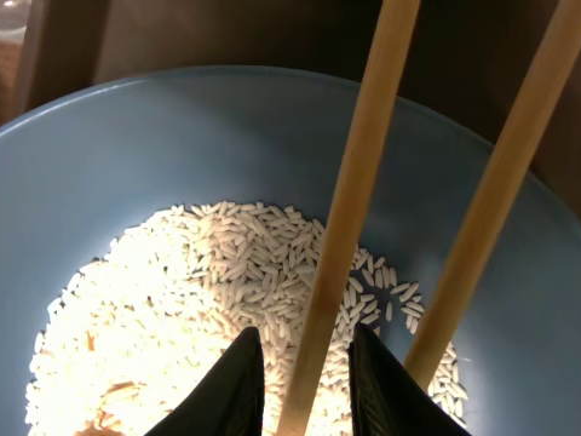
the point at column 245, row 250 distance to camera	13cm
camera-to-point at column 222, row 253 distance	13cm
farther object (the point at column 453, row 416 | the point at column 328, row 84)	the point at column 453, row 416
estimated 3D distance, the point at column 151, row 217 to the point at column 64, row 377	6cm
distance from camera to the point at column 64, row 377	13cm
the point at column 17, row 40 distance from lens	13cm
the point at column 151, row 217 depth (from camera)	13cm
